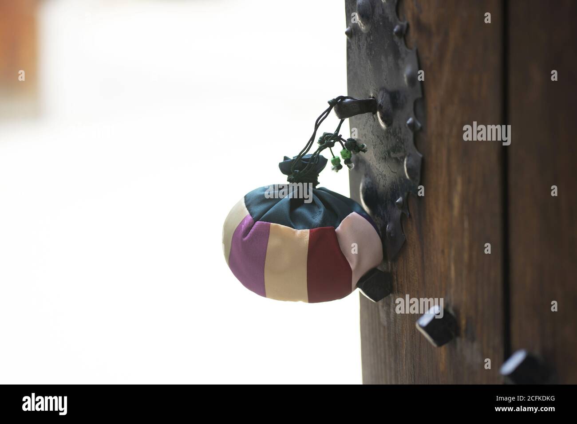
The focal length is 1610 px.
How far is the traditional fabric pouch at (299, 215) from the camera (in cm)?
113.5
